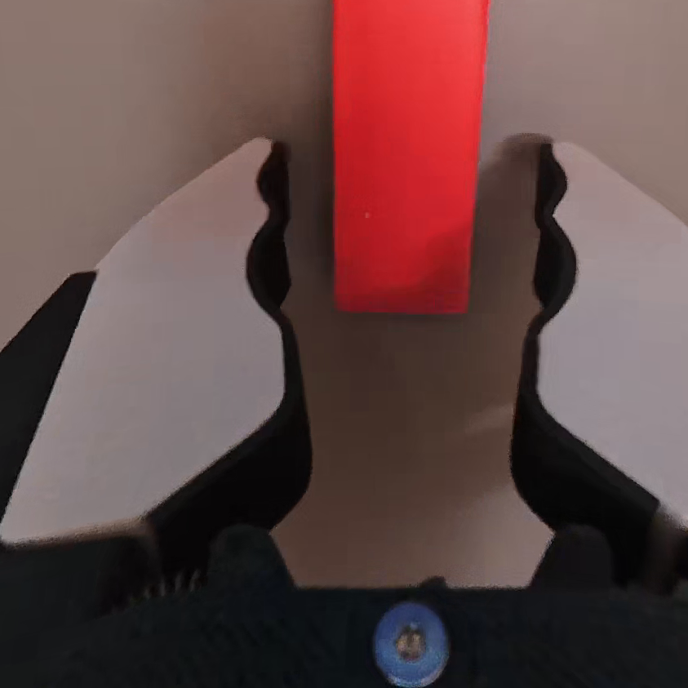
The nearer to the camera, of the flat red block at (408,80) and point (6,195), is the flat red block at (408,80).
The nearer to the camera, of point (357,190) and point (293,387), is point (293,387).
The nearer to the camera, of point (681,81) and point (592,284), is point (592,284).
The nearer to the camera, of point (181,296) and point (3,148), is point (181,296).
